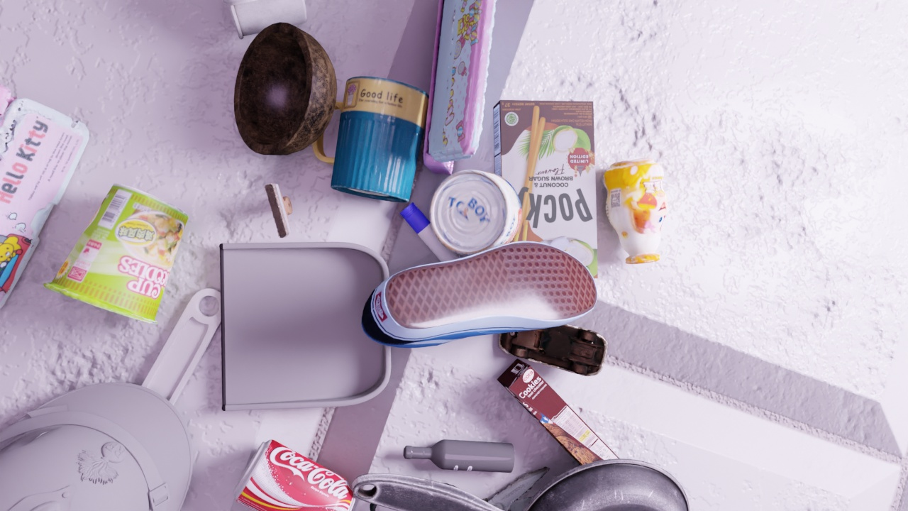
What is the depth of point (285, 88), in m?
0.594
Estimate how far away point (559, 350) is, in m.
0.668
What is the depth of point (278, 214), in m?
0.588
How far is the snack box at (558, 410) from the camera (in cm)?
67.9
